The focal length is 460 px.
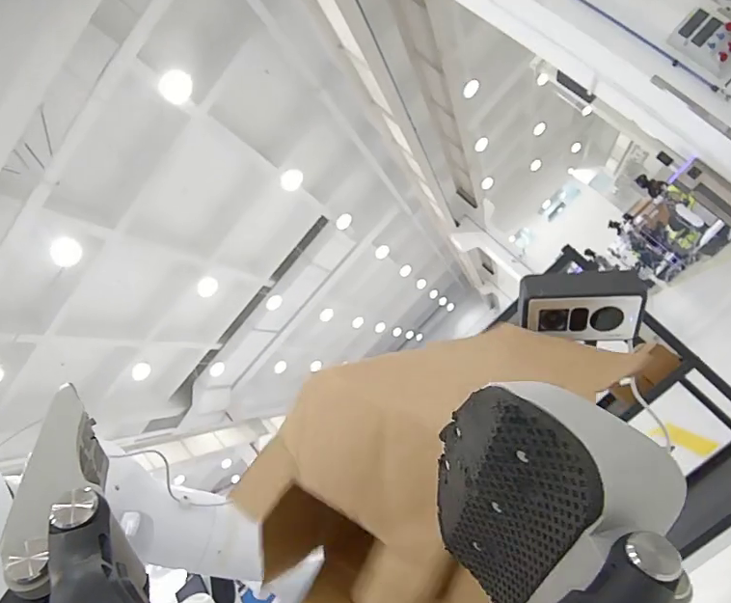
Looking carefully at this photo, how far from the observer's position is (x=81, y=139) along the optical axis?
301.0 cm

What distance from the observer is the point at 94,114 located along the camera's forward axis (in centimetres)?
296.2

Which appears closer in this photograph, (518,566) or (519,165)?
(518,566)

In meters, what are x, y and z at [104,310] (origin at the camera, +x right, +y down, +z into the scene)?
(-2.261, 0.097, 3.827)

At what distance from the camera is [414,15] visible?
4.347 m

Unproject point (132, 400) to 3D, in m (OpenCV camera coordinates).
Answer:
(-2.570, 1.098, 4.771)

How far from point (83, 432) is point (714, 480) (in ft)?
5.239

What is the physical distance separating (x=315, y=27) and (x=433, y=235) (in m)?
3.127

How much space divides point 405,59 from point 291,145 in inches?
56.67

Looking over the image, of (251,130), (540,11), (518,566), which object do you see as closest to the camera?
(518,566)

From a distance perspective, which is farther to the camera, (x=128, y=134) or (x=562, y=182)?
(x=562, y=182)

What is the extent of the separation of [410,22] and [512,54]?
1363 millimetres

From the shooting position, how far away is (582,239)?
5513 millimetres

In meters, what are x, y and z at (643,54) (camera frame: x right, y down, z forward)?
(1.890, -1.683, 3.381)

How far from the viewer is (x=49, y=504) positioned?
8.6 centimetres

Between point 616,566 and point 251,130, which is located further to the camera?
point 251,130

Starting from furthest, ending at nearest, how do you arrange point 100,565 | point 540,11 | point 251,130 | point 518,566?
1. point 251,130
2. point 540,11
3. point 518,566
4. point 100,565

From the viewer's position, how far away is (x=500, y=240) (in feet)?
19.279

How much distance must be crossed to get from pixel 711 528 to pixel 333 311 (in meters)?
5.483

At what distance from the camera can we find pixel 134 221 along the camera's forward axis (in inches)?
141.72

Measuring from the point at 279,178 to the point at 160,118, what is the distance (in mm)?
1264

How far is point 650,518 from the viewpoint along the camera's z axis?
79 mm

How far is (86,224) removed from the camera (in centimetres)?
331.9
